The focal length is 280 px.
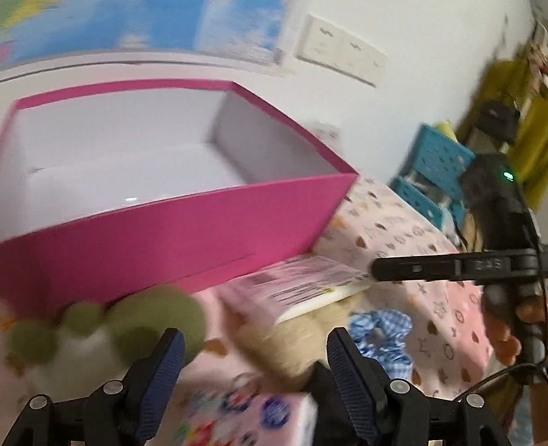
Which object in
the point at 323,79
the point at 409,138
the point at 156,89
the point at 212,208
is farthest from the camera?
the point at 409,138

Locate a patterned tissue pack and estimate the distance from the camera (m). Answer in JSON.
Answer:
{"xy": [246, 435], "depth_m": 0.105}

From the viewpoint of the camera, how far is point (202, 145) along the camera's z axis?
1.298 ft

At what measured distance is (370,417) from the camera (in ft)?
0.20

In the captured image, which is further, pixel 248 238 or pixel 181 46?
pixel 181 46

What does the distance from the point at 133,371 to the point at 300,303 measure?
133 mm

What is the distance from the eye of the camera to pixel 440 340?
0.844 feet

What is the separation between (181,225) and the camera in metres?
0.15

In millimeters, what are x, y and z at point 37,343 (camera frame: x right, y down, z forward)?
(-111, 52, 85)

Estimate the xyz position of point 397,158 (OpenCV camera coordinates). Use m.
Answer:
(0.405, -0.221, 0.828)

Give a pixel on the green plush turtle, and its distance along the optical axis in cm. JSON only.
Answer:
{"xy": [107, 341], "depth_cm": 11.4}

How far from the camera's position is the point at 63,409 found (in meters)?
0.05

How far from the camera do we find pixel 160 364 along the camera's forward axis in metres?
0.08

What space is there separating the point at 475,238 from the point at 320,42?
3.471 ft

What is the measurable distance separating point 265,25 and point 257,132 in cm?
18.9

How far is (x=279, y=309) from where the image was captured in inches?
7.20

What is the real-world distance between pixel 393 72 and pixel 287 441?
2.331 feet

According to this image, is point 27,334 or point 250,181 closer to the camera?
point 27,334

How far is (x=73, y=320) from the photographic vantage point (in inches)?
4.27
